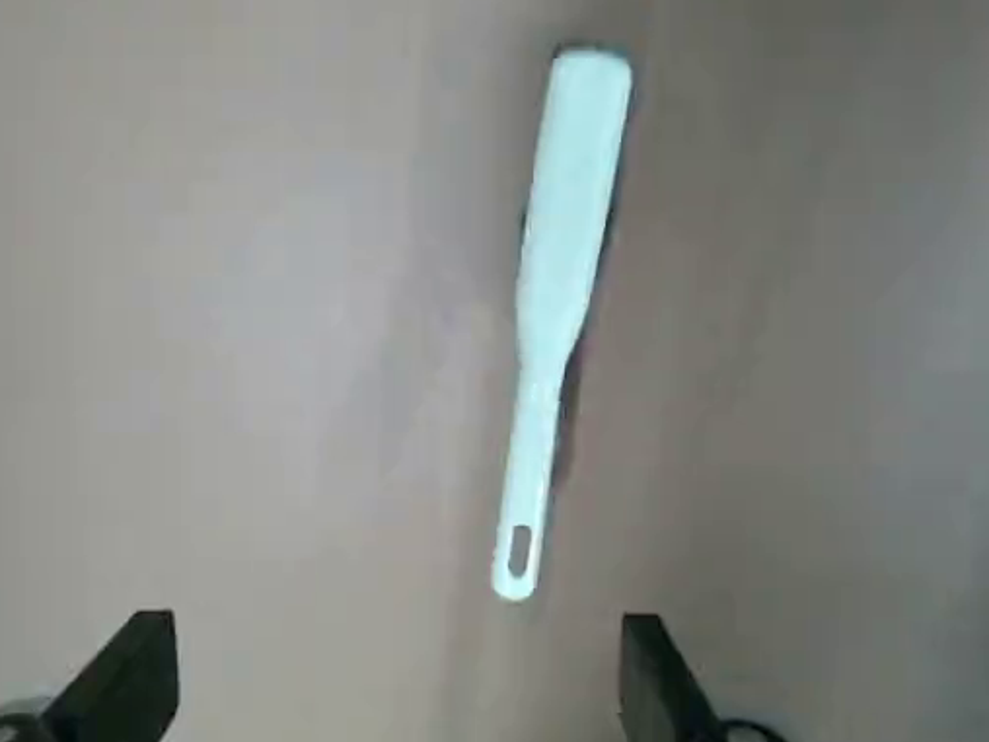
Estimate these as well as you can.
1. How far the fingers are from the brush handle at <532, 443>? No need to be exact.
26 cm.
